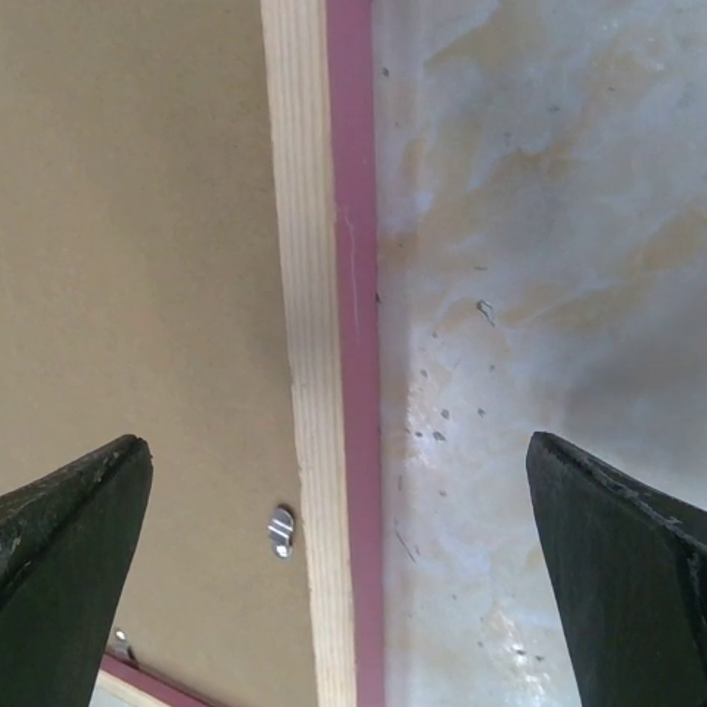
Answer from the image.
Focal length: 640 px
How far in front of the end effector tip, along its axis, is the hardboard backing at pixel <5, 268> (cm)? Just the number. 10
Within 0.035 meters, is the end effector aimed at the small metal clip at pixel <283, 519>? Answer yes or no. No
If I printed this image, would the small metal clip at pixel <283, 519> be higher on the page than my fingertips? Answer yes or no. No
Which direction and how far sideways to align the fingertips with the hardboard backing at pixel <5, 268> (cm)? left by 13
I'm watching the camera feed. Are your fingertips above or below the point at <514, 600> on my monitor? Above
